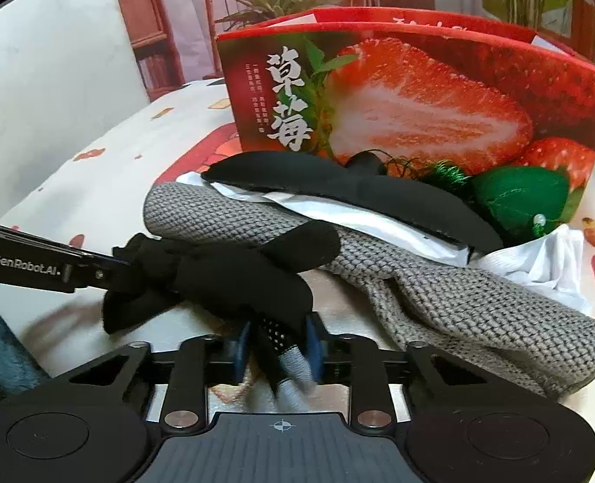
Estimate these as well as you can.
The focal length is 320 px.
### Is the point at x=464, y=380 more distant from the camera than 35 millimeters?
Yes.

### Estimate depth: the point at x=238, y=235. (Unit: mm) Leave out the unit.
176

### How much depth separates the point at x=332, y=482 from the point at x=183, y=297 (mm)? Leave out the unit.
151

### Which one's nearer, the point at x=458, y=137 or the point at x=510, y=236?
point at x=510, y=236

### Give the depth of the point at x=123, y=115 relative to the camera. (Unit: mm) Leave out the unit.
1038

